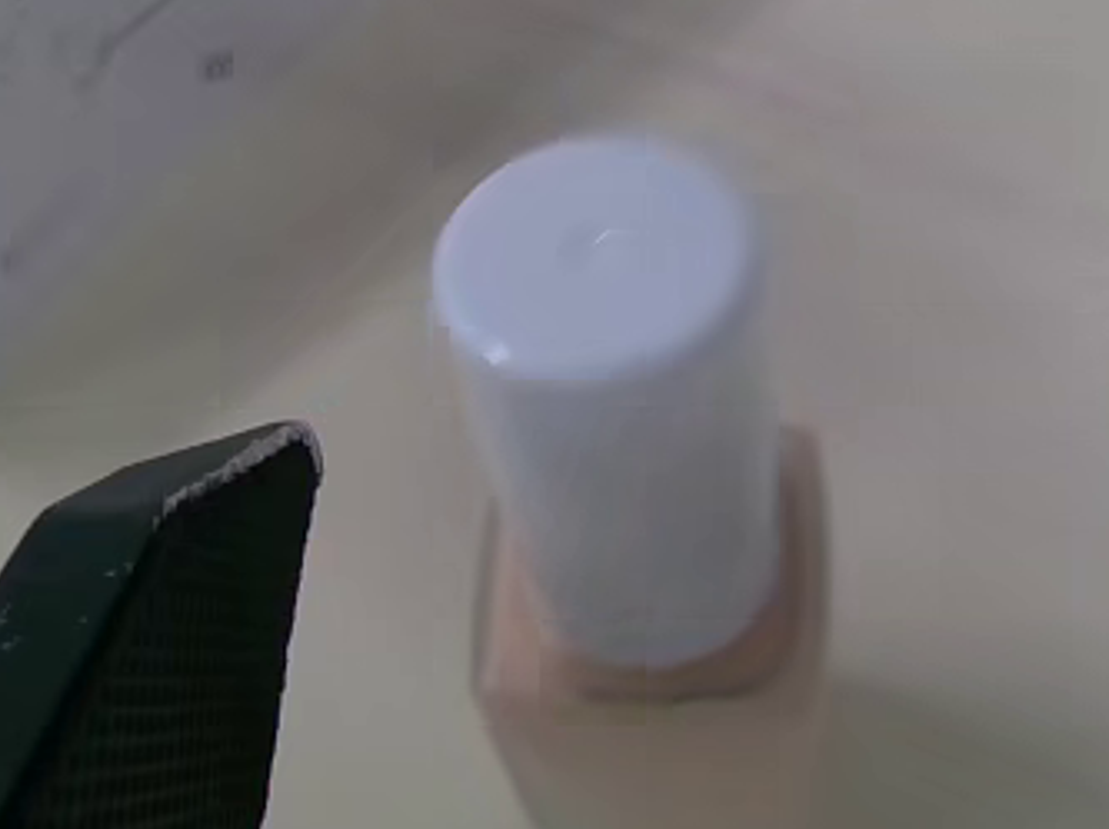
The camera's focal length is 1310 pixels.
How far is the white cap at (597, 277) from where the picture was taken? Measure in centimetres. Roughly 9.1 cm.
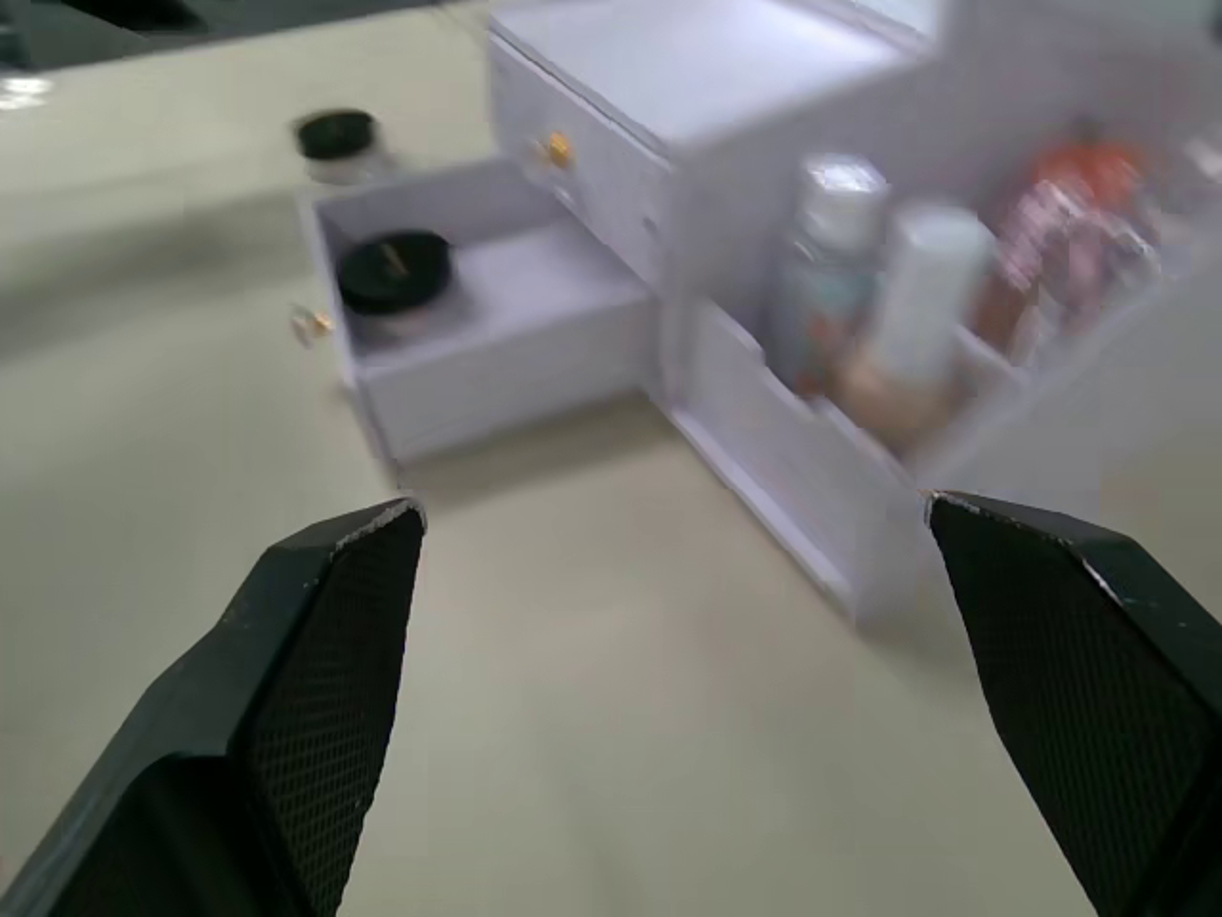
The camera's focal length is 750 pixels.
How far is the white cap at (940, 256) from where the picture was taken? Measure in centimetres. Roughly 19.9 cm.
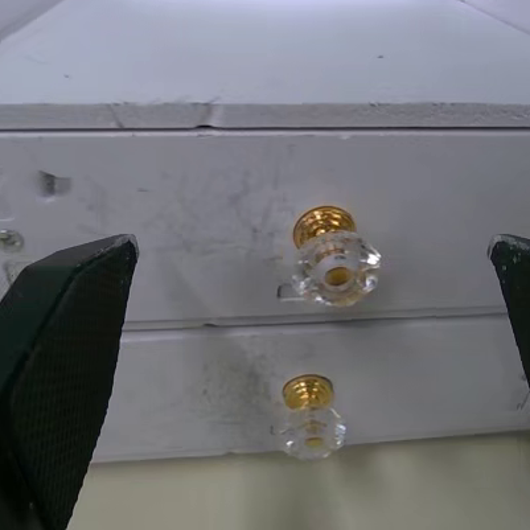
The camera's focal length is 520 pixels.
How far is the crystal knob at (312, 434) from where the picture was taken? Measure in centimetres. Roughly 14.0 cm.
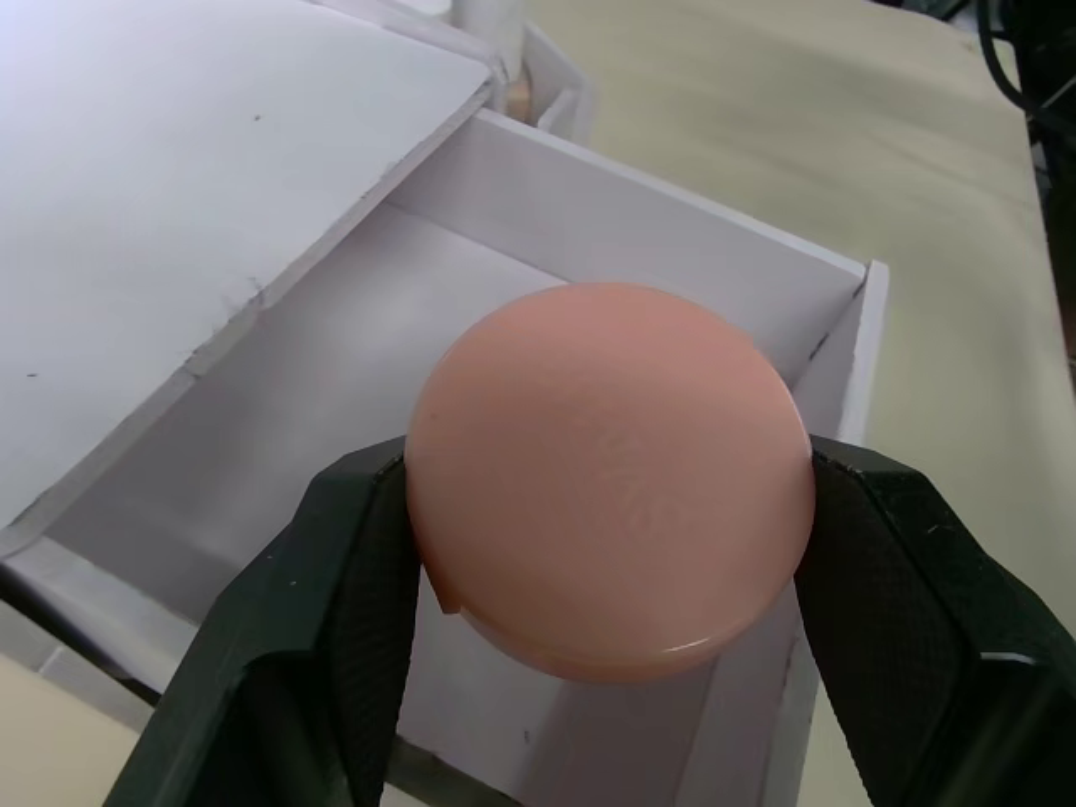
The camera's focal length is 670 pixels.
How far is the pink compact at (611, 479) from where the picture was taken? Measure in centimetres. Roughly 7.7 cm.
